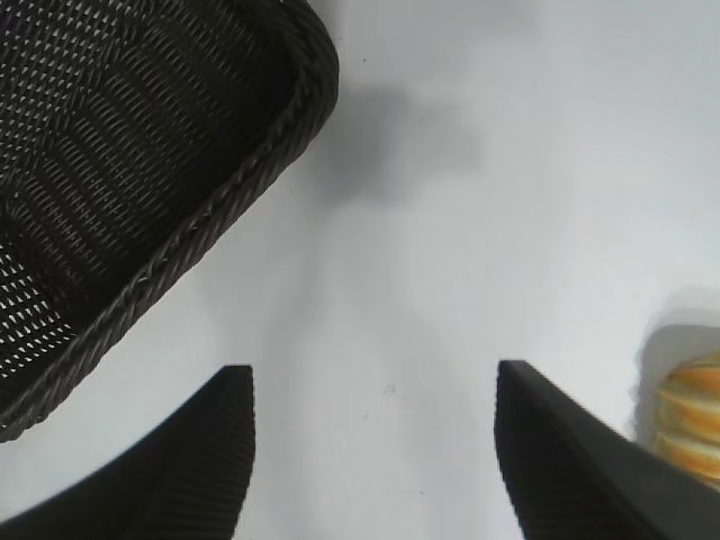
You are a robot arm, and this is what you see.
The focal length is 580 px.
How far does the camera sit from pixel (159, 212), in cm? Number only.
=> 35.3
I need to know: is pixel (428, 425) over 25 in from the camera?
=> nope
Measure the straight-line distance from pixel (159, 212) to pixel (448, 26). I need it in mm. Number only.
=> 202
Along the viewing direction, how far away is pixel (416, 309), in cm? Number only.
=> 33.4
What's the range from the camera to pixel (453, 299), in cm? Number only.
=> 32.9
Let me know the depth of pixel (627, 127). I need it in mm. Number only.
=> 307
